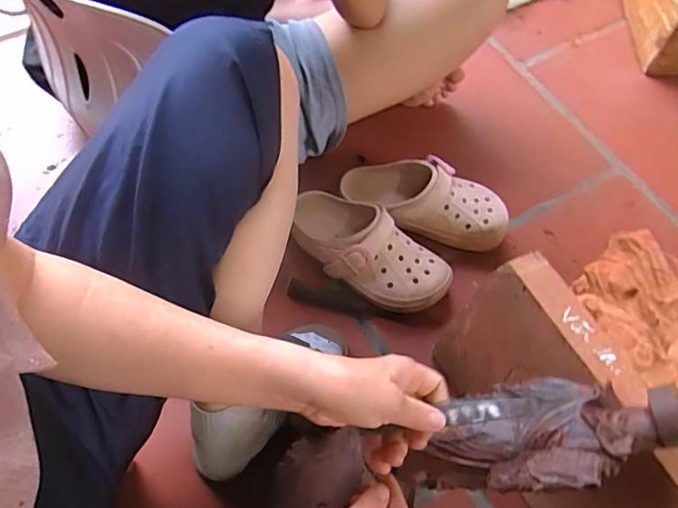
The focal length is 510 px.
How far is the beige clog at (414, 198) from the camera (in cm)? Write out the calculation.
Endpoints: (354, 168), (499, 245)
Actual size ≈ 24.0 cm
Size in the image = √((499 - 354)² + (245 - 168)²) = 164 px
Distance = focal length × actual size / size in the image = 510 × 24.0 / 164 = 74.6 cm
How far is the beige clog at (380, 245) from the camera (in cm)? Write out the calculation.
Endpoints: (297, 199), (445, 295)
Actual size ≈ 24.4 cm
Size in the image = √((445 - 297)² + (295 - 199)²) = 176 px
Distance = focal length × actual size / size in the image = 510 × 24.4 / 176 = 70.7 cm
